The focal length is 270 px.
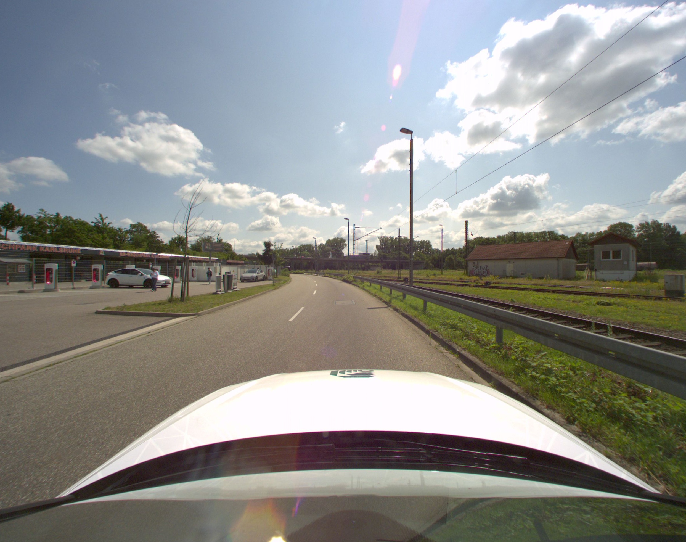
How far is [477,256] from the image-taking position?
52094mm

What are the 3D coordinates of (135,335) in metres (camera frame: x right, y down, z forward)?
(-5.15, 1.59, 6.80)

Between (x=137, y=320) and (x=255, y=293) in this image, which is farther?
(x=255, y=293)

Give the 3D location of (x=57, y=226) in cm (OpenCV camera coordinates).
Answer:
(-6570, -1008, 6288)

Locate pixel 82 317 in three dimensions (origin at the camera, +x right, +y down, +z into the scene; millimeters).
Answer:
(-8532, 1498, 8968)

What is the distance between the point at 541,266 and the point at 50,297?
186 feet

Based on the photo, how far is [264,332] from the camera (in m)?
6.88

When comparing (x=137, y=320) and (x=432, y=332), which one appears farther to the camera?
(x=137, y=320)

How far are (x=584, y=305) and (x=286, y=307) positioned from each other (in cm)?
1240

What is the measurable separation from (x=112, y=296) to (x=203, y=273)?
1824 cm

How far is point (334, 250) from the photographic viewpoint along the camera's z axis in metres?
68.0

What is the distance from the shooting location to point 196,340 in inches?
245

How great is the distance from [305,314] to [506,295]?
12.4m

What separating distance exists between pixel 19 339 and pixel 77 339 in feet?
4.04

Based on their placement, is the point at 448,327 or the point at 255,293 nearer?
the point at 448,327

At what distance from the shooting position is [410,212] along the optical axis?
1678cm

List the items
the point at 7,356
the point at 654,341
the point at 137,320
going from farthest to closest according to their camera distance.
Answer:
1. the point at 137,320
2. the point at 654,341
3. the point at 7,356

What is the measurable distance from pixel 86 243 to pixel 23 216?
944 inches

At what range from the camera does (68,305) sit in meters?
12.6

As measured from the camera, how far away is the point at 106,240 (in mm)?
67600

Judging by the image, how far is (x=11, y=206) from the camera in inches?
2471

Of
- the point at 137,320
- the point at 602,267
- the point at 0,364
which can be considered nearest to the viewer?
the point at 0,364

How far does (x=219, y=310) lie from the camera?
1113 cm
